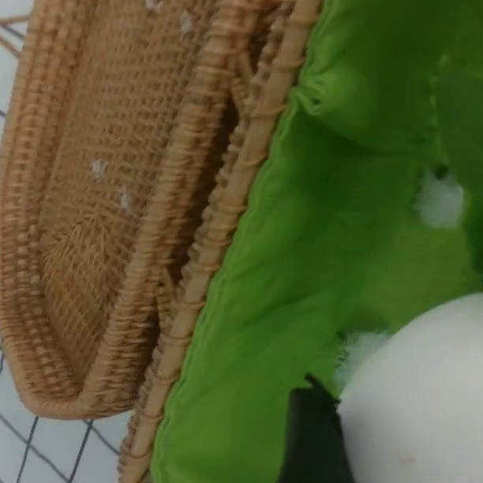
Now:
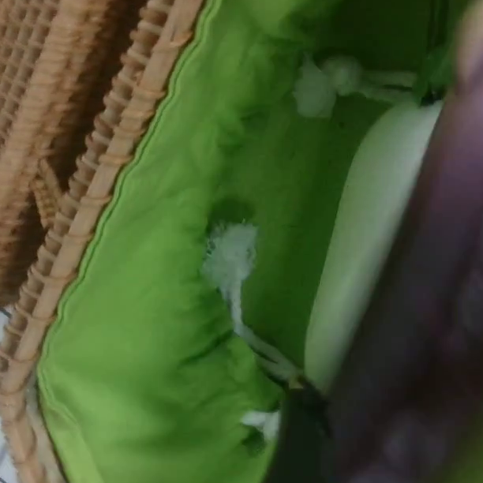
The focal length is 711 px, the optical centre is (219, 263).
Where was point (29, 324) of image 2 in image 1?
[141, 421]
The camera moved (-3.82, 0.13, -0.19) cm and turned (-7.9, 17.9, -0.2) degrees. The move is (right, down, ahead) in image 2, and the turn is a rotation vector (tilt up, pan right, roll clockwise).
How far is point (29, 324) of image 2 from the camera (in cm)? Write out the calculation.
Match in image 1: (141, 421)
Lens distortion: small
Corrected for the turn = (141, 421) rotated by (7.9, -17.9, 0.2) degrees = (-96, 328)
Parallax in x = -96 - 29 = -125 px
Pixels from centre = -96 - 219 = -315 px
Depth = (focal length * move right - pixels from centre * move ahead) / parallax = (711 * (-3.82) - (-315) * (-0.19)) / (-125) = (-2716.02 - 59.85) / (-125) = -2775.87 / (-125) = 22.2 cm
